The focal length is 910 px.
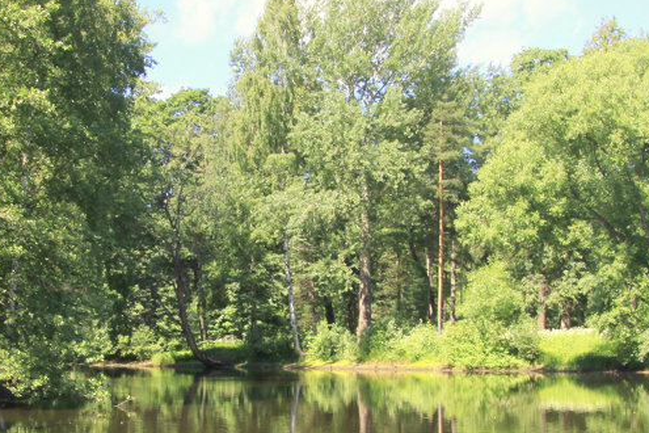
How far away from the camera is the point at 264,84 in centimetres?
4823

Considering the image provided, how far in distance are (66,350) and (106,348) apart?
10.9 m

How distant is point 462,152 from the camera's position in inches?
1925

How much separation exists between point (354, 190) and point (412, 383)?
1201cm

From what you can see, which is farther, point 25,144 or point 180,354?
point 180,354

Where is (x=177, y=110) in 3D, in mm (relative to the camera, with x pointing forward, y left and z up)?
(61595, 9950, 7046)

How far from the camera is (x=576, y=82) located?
1730 inches

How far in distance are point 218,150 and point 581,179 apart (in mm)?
18710

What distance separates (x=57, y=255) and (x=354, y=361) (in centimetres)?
2761

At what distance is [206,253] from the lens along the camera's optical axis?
47.7m

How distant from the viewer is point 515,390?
3283 centimetres

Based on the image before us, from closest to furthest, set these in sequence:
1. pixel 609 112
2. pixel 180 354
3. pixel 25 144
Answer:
1. pixel 25 144
2. pixel 609 112
3. pixel 180 354

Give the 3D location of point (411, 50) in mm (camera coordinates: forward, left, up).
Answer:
(47486, -4384, 8412)

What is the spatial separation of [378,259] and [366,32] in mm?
12898

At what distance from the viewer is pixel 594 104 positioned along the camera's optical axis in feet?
139

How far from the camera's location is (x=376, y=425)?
21733mm

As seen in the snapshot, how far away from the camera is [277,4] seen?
4980 centimetres

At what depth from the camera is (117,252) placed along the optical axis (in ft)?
115

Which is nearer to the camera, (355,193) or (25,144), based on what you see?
(25,144)

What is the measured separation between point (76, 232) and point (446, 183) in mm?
28316

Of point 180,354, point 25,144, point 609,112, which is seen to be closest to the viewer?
point 25,144

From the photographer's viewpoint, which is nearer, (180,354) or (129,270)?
(129,270)

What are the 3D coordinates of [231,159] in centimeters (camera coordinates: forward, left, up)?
(4923, 506, 303)
